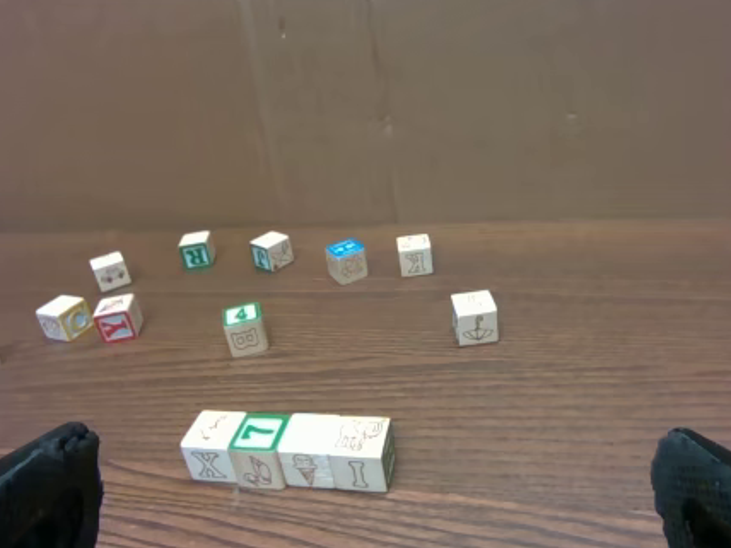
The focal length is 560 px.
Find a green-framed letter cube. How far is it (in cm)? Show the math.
Location: (255, 461)
Endpoints: (255, 486), (261, 413)
Apparent size = √((261 − 255)² + (486 − 413)²) = 73 px
True size ≈ 4.1 cm
Distance = focal length × true size ÷ apparent size = 560 × 4.1 ÷ 73 = 31.5 cm
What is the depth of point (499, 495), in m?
0.296
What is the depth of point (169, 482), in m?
0.332
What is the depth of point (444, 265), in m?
0.539
